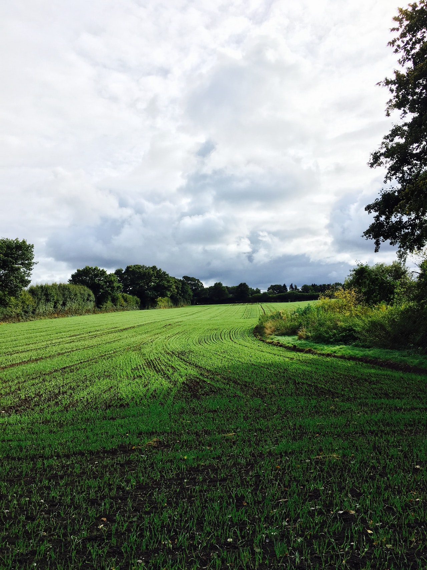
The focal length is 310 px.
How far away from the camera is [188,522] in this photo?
3693mm

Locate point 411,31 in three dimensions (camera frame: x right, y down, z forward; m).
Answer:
(9.12, -11.62, 14.07)

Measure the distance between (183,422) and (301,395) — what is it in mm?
3730

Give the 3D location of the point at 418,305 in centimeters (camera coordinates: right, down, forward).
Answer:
(922, 91, 1375)

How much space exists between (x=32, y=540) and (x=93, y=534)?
2.14 ft

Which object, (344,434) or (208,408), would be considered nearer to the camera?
(344,434)

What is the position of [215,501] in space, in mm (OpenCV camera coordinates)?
(20, 2888, 4086)

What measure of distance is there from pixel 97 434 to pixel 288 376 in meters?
6.98

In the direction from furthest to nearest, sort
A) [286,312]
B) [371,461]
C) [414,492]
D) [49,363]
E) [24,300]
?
1. [24,300]
2. [286,312]
3. [49,363]
4. [371,461]
5. [414,492]

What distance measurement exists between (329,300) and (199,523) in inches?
979

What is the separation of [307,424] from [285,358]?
799 cm

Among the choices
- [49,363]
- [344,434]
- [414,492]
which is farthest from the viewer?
[49,363]

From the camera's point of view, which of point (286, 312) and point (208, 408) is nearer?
point (208, 408)

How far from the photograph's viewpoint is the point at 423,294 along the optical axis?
13.4 m

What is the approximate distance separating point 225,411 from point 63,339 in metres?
18.0

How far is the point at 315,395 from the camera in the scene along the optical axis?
895cm

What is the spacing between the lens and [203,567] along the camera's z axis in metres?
3.09

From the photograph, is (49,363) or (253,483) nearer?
(253,483)

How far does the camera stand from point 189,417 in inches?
289

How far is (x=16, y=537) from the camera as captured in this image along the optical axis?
11.5ft

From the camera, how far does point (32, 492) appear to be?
4363mm

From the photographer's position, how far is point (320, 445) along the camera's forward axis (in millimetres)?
5660

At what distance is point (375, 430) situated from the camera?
249 inches
